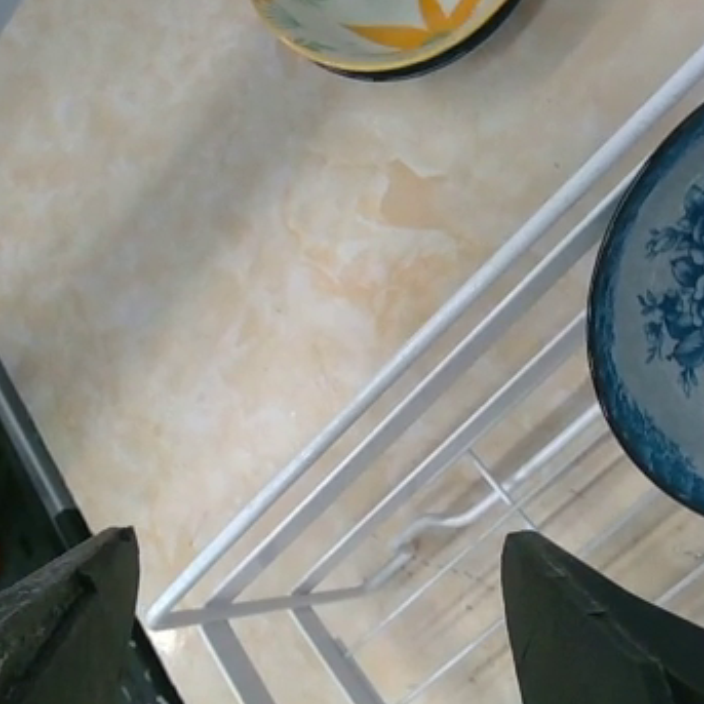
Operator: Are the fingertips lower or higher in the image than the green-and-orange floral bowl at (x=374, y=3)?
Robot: lower
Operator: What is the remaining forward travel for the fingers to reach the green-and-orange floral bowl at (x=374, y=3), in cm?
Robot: 27.2
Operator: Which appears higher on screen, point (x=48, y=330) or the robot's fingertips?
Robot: point (x=48, y=330)
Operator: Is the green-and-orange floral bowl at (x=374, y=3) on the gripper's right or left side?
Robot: right
